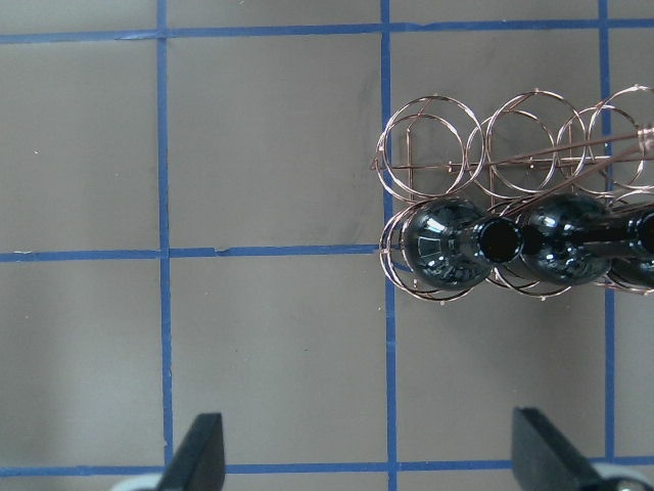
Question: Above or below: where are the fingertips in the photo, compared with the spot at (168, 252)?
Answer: below

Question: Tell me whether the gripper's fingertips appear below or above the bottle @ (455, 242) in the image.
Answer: below

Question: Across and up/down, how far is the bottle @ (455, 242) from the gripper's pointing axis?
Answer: right: 0.071 meters / up: 0.046 meters

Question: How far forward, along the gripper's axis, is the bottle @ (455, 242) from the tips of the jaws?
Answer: around 0.157 meters

